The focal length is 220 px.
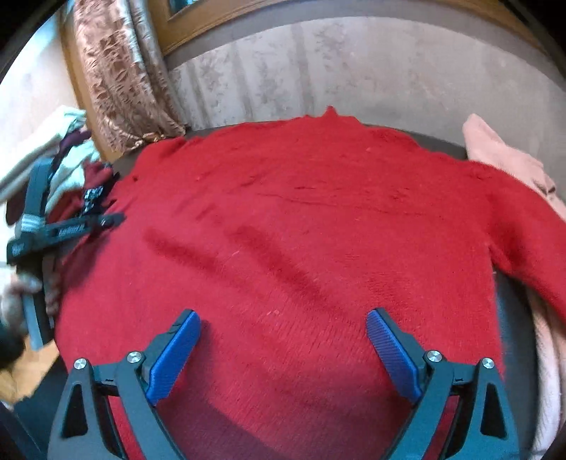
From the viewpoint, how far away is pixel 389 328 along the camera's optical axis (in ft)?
0.287

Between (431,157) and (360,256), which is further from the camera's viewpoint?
(431,157)

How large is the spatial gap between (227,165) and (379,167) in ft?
0.632

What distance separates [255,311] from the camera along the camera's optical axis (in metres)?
0.128

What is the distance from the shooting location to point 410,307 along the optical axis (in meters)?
0.113

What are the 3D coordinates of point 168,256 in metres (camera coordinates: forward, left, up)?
(0.171, 0.101, -0.010)

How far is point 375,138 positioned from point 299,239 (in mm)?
244

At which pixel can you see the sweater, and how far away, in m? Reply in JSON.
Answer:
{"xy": [283, 230], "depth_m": 0.169}

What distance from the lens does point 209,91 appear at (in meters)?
0.477

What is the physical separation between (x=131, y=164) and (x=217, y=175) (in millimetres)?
457

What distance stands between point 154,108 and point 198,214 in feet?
1.841

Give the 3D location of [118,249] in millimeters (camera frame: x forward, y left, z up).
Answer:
(191, 185, -5)

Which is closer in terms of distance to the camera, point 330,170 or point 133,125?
point 330,170

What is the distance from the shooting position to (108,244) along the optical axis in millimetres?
203

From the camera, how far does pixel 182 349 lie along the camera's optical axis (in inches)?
3.49

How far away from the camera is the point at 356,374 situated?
0.093 metres

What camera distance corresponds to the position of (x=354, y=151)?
0.257 m

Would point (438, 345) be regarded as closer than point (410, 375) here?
No

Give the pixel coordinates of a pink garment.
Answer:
(502, 155)
